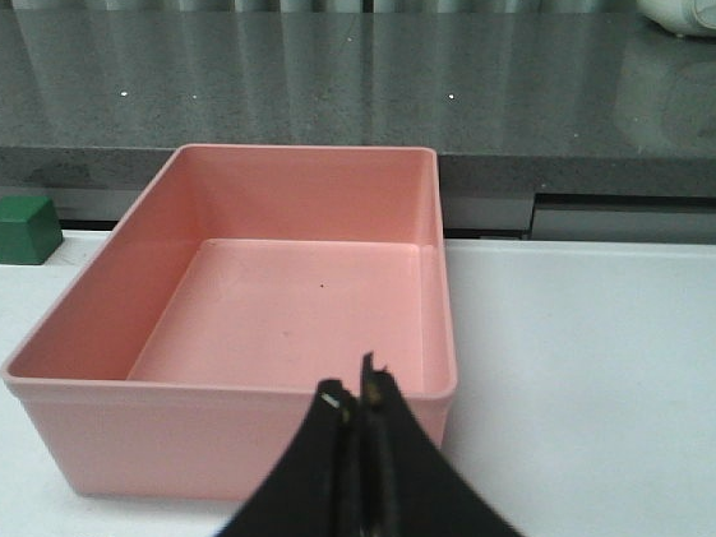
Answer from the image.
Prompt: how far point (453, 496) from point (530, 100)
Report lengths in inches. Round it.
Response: 27

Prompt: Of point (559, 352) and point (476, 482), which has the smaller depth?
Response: point (476, 482)

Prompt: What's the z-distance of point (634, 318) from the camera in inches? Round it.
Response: 21

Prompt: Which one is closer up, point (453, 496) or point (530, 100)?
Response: point (453, 496)

